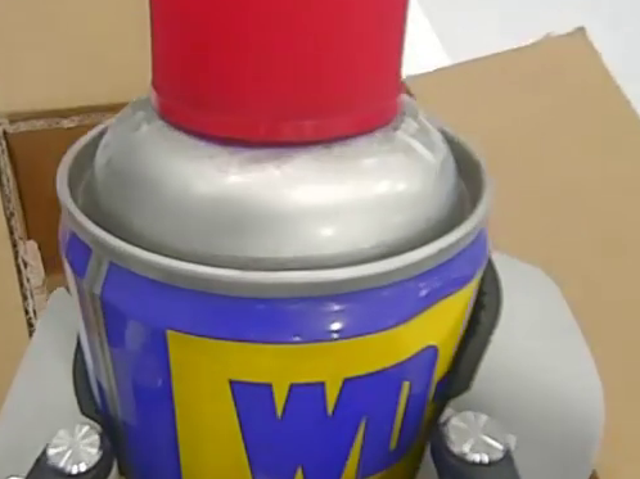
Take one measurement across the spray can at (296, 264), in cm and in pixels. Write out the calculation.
Real span ≈ 5.5 cm
Endpoints: (80, 313), (483, 222)
Span in the image = √((483 - 80)² + (313 - 222)²) = 413 px
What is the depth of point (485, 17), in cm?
168.8
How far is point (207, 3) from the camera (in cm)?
7.0
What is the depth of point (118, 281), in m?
0.078
